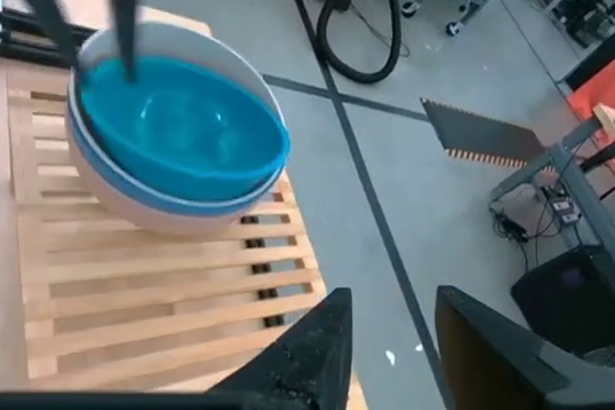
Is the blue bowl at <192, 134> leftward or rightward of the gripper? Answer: left
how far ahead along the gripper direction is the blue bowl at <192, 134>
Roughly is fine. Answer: 0.29 m
